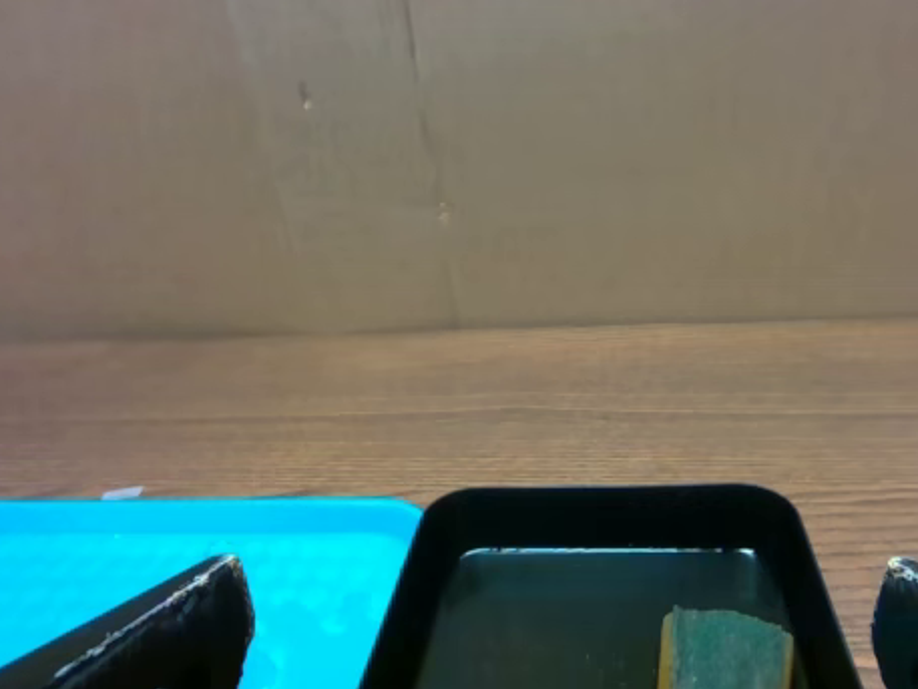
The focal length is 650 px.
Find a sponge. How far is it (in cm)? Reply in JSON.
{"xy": [728, 667], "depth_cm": 25.2}
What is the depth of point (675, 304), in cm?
62.5
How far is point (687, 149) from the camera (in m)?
0.556
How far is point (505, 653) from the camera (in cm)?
29.9
